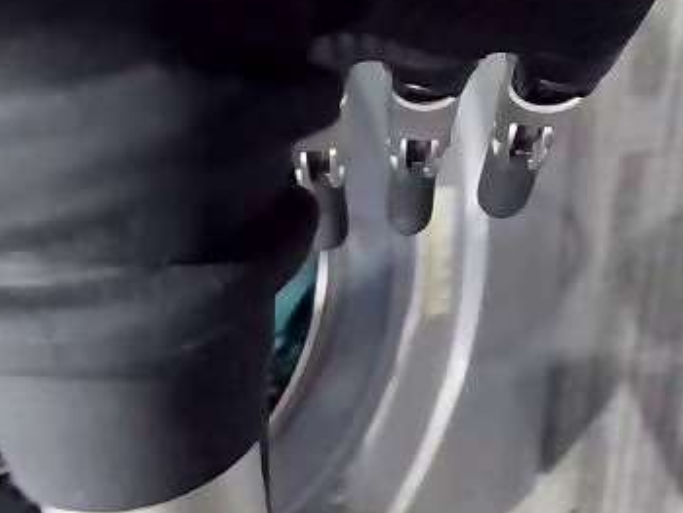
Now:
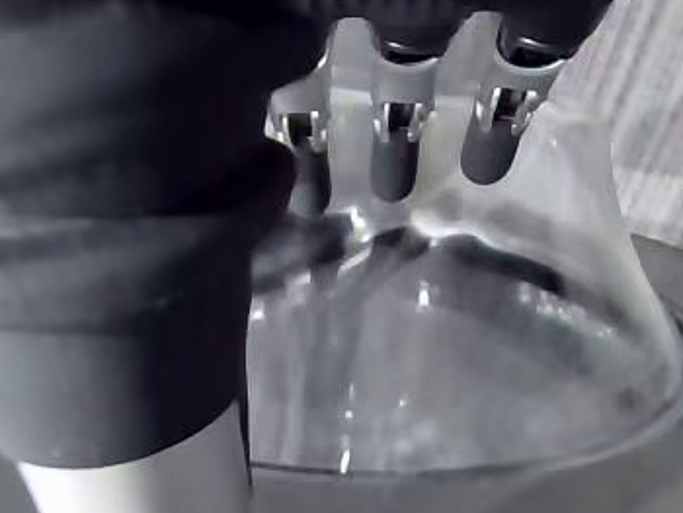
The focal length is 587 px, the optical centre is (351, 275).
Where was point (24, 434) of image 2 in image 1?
on the gripper
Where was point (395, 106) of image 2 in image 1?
moved
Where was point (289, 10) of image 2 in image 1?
on the gripper
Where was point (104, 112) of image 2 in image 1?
on the gripper
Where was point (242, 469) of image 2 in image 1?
on the gripper
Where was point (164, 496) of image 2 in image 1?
on the gripper
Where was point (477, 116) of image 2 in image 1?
moved
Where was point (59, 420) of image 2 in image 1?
on the gripper
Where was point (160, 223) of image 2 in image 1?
on the gripper
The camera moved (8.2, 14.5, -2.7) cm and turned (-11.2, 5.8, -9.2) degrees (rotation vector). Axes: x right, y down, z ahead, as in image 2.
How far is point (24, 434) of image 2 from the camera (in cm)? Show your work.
Same point in image 1: it moves with the camera, so can't triangulate
Depth by eye ≈ 5.5 cm
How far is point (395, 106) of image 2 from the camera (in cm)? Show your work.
Same point in image 1: it moved, so can't triangulate
Depth by eye ≈ 17.2 cm
